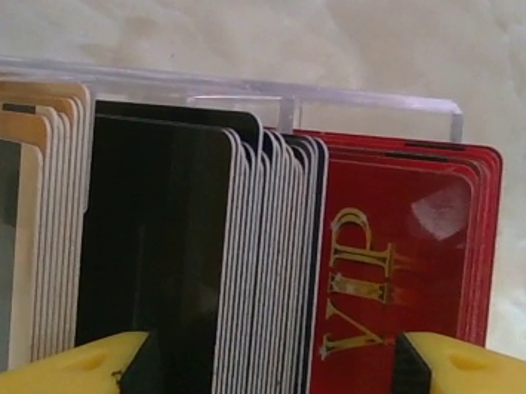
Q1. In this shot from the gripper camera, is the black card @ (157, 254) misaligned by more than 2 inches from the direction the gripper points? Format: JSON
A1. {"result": false}

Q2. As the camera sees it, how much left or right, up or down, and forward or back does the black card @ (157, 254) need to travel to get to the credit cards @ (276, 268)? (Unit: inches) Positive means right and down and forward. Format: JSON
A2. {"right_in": 0.7, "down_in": 0.1, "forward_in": 0.0}

